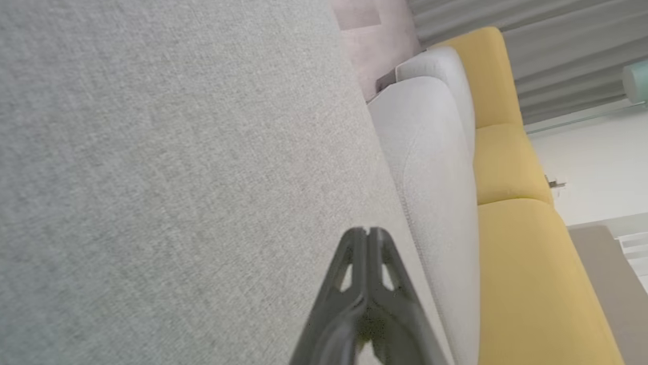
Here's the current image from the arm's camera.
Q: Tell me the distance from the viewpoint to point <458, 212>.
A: 0.904 m
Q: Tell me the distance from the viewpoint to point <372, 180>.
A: 0.363 m
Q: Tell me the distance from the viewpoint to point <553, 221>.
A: 1.403 m
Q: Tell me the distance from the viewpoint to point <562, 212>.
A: 1.929 m
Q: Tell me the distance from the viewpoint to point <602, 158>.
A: 2.280 m
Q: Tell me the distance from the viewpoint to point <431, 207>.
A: 0.699 m
